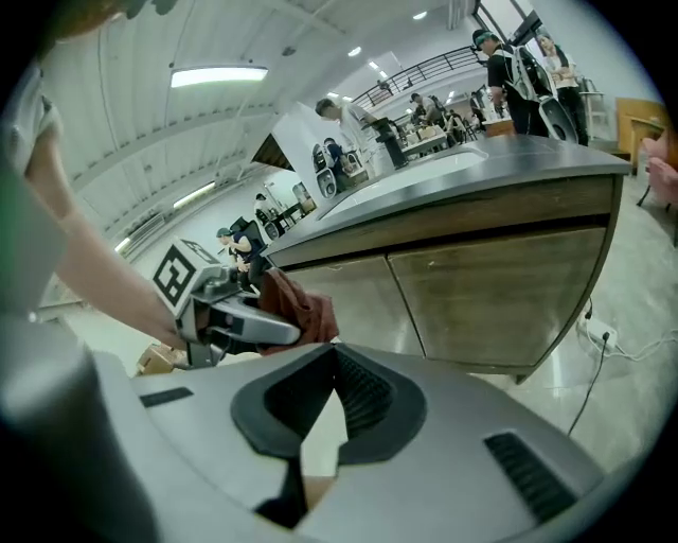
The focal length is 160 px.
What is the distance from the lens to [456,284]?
0.218 m

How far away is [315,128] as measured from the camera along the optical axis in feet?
8.451

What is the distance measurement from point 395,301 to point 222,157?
4918 mm

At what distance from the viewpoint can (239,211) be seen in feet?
13.136

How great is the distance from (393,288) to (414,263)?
78 millimetres

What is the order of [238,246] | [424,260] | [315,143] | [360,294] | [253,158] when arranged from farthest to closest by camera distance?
[253,158] > [315,143] > [238,246] > [360,294] > [424,260]

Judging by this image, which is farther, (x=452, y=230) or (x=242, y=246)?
(x=242, y=246)

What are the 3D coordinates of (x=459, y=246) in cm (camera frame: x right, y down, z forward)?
(15.5, -3.0, 17.8)

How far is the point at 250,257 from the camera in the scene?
200.0 cm

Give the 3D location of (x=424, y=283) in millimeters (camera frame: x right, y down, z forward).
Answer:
(144, 23, 250)

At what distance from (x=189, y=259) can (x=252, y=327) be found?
108 mm

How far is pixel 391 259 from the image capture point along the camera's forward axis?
0.250 meters

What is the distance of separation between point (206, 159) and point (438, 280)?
469.1 centimetres

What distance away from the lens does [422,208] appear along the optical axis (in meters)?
0.172

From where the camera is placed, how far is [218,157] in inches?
114.09

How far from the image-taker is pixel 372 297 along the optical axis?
34.6 centimetres

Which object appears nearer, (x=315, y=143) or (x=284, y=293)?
(x=284, y=293)
